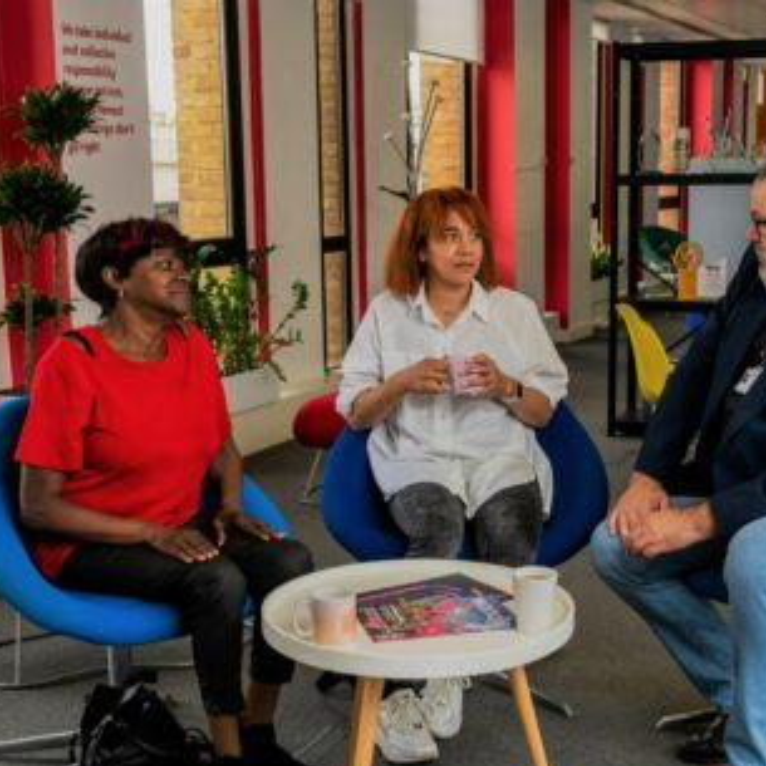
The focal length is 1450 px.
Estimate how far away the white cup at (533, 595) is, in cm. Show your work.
Endpoints: (534, 566), (534, 633)
True size ~ 13.1 cm
Apparent size = 633 - 566 = 67 px
Depth = focal length * true size / apparent size = 1450 * 13.1 / 67 = 283.5 cm
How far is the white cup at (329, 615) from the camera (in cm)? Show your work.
Endpoints: (332, 590), (332, 645)
True size ~ 10.6 cm
Apparent size = 645 - 590 = 55 px
Depth = focal length * true size / apparent size = 1450 * 10.6 / 55 = 279.5 cm
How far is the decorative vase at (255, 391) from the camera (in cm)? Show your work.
Endpoints: (226, 396), (282, 383)
True size ~ 27.2 cm
Apparent size = sqrt((282 - 226)**2 + (396 - 383)**2) = 57 px
Depth = focal length * true size / apparent size = 1450 * 27.2 / 57 = 691.9 cm
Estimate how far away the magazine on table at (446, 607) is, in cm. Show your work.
Endpoints: (356, 614), (512, 599)
True size ~ 32.2 cm
Apparent size = sqrt((512 - 356)**2 + (614 - 599)**2) = 157 px
Depth = focal length * true size / apparent size = 1450 * 32.2 / 157 = 297.4 cm
